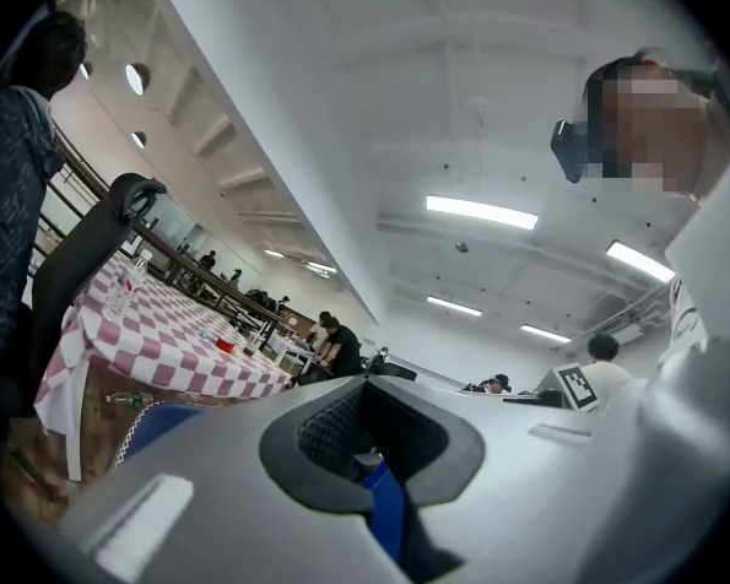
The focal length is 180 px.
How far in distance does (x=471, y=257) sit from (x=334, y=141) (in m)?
2.95

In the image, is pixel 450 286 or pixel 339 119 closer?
pixel 339 119

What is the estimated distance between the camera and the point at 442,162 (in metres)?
2.09

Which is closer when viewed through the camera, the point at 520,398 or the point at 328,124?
the point at 520,398

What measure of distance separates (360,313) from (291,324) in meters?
2.40

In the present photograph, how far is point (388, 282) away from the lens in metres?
4.84

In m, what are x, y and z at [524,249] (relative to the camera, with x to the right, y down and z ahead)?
(2.566, -0.667, 2.409)

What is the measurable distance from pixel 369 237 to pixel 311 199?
1592mm

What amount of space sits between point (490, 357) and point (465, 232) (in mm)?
3490

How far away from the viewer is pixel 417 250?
12.016 feet

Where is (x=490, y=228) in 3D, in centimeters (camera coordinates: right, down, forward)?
(199.5, -99.9, 254.2)

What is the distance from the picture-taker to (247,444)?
0.04 metres

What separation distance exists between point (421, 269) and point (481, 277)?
132.2cm

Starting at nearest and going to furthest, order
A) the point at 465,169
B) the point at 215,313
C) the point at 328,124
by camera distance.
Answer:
the point at 215,313 < the point at 328,124 < the point at 465,169

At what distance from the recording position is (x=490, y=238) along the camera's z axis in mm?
2635

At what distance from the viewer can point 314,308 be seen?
17.414 ft

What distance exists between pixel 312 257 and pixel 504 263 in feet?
16.06

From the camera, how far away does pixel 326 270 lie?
5234 mm

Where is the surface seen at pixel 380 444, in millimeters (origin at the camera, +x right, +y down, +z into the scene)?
(9, 87, 89)

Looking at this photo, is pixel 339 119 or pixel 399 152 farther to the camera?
pixel 399 152

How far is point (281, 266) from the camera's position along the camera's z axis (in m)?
5.67

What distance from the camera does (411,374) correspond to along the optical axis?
127.9cm

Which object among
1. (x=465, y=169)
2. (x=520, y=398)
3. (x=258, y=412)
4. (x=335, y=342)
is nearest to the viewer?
(x=258, y=412)
